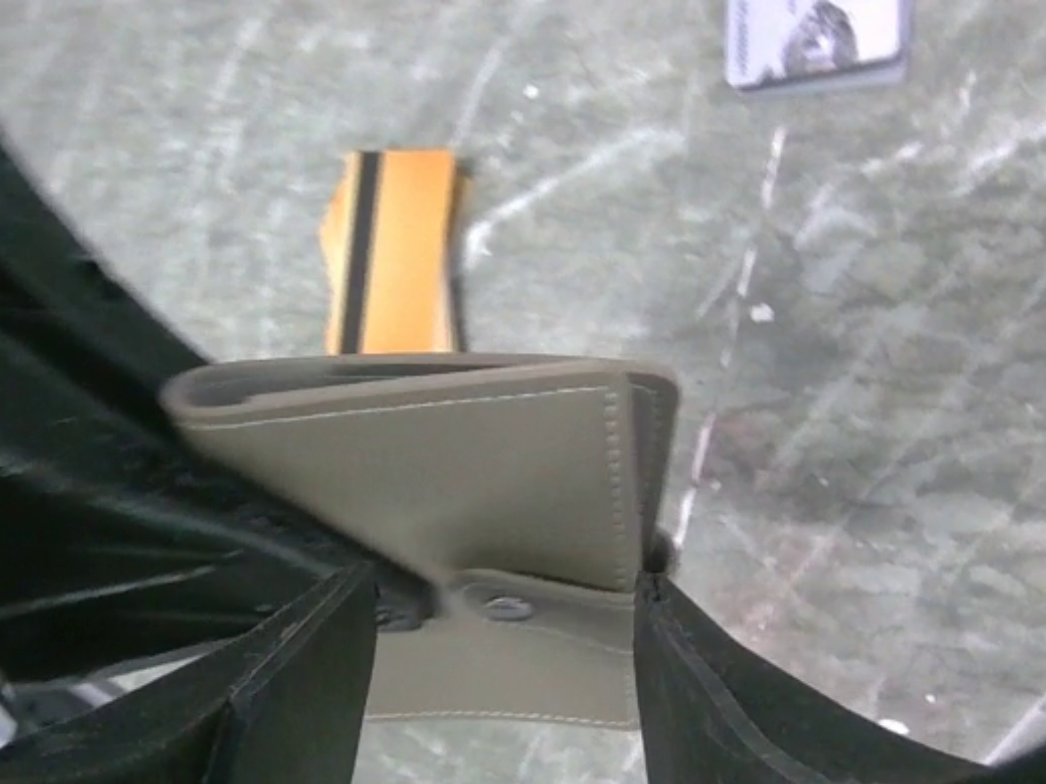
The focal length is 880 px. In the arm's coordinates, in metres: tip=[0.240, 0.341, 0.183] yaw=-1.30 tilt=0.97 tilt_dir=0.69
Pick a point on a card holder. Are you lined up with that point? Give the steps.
Card holder: pixel (477, 461)
Spot straight below the gripper: (540, 578)
Offset right in the image ≈ 0.000 m
Offset up in the image ≈ 0.022 m
Image right, in the arm's axes = (cos(yaw), sin(yaw)) = (cos(-1.30), sin(-1.30)) = (0.267, -0.964)
Image up, in the arm's axes = (-sin(yaw), cos(yaw)) = (0.964, 0.267)
Move = offset right × image right + offset up × image up = 0.000 × (0.267, -0.964) + 0.022 × (0.964, 0.267) = (0.021, 0.006) m
New position = tip + move = (0.240, 0.341) + (0.021, 0.006) = (0.261, 0.347) m
Distance to move = √(0.021² + 0.006²) = 0.022 m
Lined up (within 0.02 m)? 0.022 ≥ 0.02, so no
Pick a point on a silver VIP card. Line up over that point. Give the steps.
Silver VIP card: pixel (803, 45)
Spot straight below the gripper: (540, 578)
Offset right in the image ≈ 0.009 m
Offset up in the image ≈ 0.157 m
Image right, in the arm's axes = (cos(yaw), sin(yaw)) = (cos(-1.30), sin(-1.30)) = (0.267, -0.964)
Image up, in the arm's axes = (-sin(yaw), cos(yaw)) = (0.964, 0.267)
Move = offset right × image right + offset up × image up = 0.009 × (0.267, -0.964) + 0.157 × (0.964, 0.267) = (0.154, 0.033) m
New position = tip + move = (0.240, 0.341) + (0.154, 0.033) = (0.394, 0.374) m
Distance to move = √(0.154² + 0.033²) = 0.157 m
Already lined up (within 0.02 m)? 0.157 ≥ 0.02, so no
